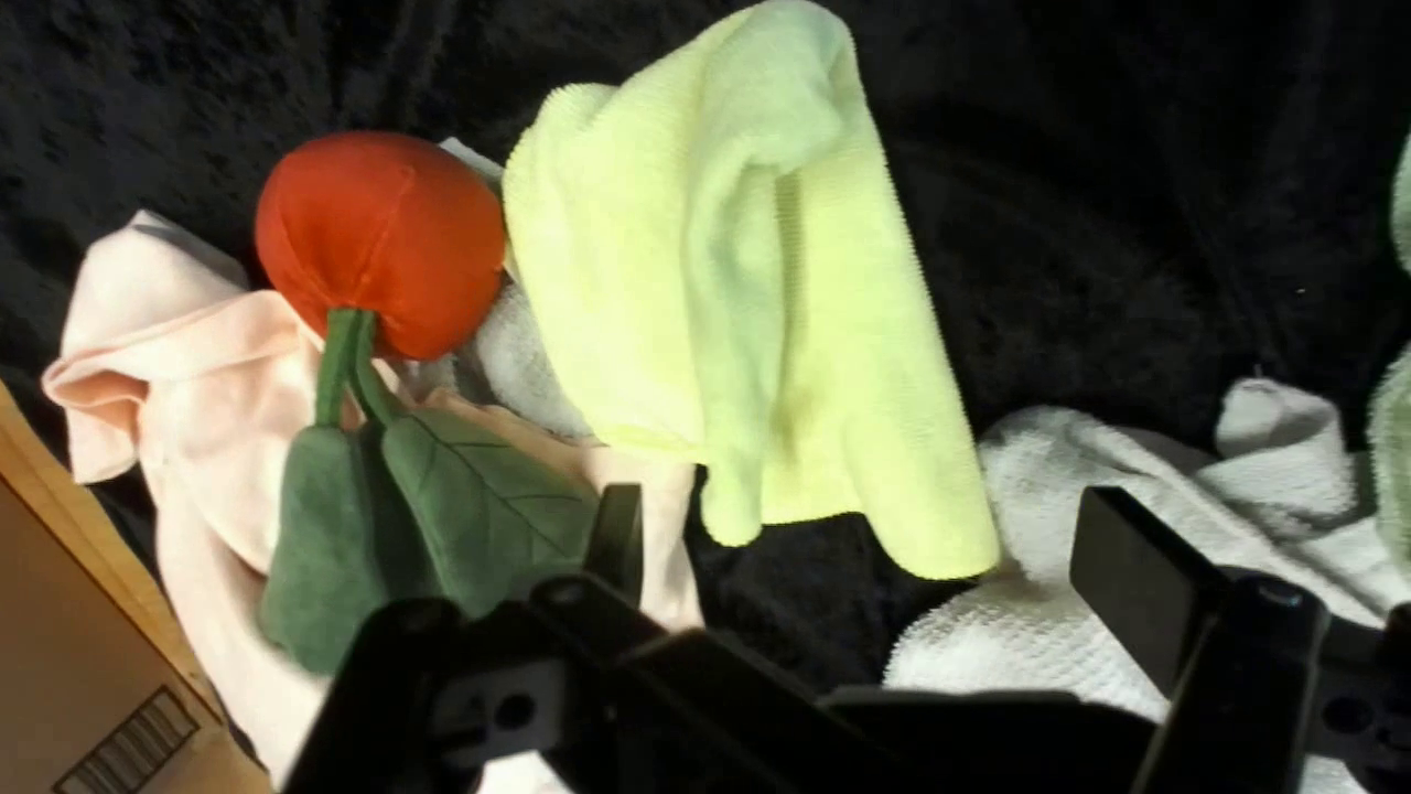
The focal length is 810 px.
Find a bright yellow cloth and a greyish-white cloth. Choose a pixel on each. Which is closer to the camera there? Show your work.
Bright yellow cloth: pixel (722, 282), depth ≈ 20.7 cm
Greyish-white cloth: pixel (1261, 503), depth ≈ 25.9 cm
Comparison: 20.7 < 25.9
Answer: bright yellow cloth
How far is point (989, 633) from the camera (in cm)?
28.9
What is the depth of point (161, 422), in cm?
30.9
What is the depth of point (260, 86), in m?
0.311
